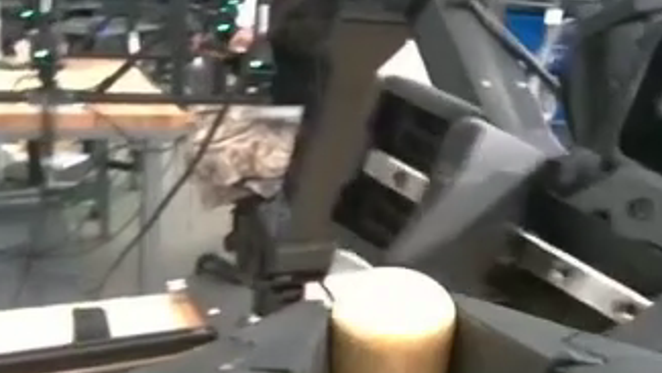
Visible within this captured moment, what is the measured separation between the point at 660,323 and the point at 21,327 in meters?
0.671

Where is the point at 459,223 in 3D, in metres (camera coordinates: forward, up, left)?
(0.153, -0.009, -0.029)

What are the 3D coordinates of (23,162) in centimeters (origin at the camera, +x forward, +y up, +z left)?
(325.3, 12.2, 153.8)

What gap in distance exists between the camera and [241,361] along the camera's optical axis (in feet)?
0.217

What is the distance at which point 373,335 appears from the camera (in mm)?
92

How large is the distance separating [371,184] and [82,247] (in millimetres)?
2463

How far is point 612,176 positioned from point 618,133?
1.5 centimetres

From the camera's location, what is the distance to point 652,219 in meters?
0.177

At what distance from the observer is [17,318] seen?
2.233ft

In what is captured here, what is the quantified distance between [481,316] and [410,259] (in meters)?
0.061

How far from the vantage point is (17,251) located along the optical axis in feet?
7.875

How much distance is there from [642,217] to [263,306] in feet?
1.721

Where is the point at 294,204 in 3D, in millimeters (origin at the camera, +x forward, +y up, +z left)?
(614, -17, 34)

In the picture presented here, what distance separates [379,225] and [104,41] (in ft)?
9.188

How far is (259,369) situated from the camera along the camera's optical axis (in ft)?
0.208

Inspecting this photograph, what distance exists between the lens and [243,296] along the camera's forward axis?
29.11 inches

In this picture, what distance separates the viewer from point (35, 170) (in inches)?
119.20

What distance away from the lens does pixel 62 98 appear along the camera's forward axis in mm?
1762

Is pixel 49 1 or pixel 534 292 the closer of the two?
pixel 534 292
